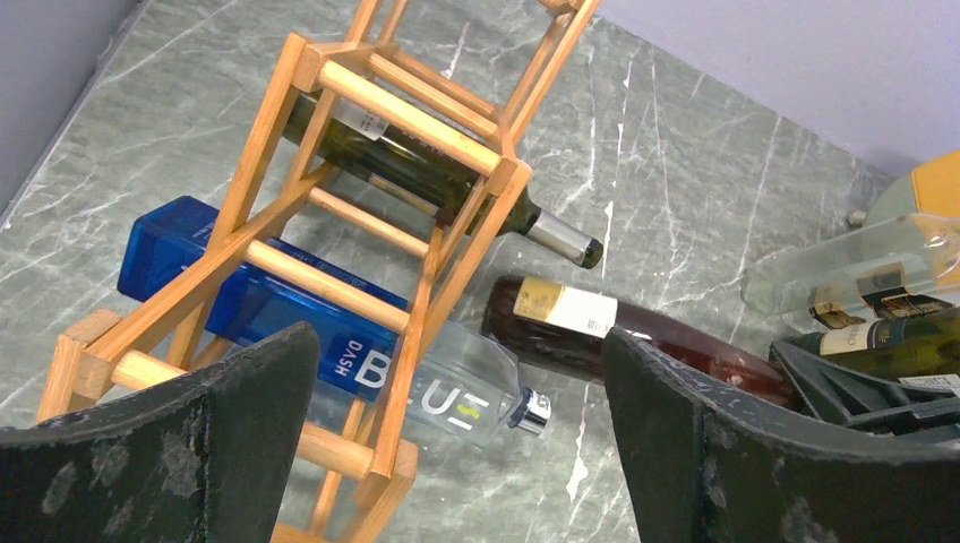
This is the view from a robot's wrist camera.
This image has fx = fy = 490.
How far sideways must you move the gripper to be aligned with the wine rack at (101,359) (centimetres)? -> 12.1 left
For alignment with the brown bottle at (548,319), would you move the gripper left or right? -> right
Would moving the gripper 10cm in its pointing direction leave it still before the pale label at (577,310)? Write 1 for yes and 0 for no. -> 1
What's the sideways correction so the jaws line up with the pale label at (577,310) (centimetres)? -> 8.1 right
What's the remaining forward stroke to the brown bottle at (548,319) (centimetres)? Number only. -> 13.2
